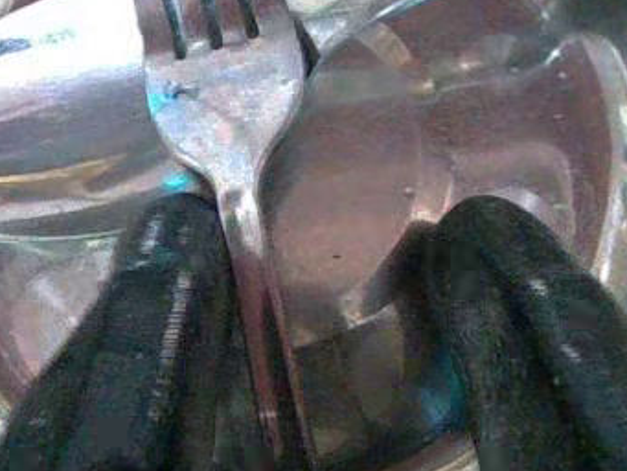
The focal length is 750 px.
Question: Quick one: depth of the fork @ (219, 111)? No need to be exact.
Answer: around 10 cm

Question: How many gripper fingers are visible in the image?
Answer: Two gripper fingers are visible.

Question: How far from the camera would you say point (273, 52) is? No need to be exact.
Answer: around 11 cm

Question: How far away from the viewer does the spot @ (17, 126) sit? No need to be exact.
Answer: around 12 cm

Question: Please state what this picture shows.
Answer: The picture shows a metal fork between two black gripper fingers, with transparent and shiny metallic items behind it.

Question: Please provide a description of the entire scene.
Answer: A silver-coloured fork extends from the top of the view to the bottom, between two dark gripper fingers. Behind it are clear, curved items that resemble glass or plastic dishes. A large, shiny, metallic-looking surface appears at the upper left.

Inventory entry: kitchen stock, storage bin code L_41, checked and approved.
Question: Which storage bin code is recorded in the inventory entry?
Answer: Bin code L_41.

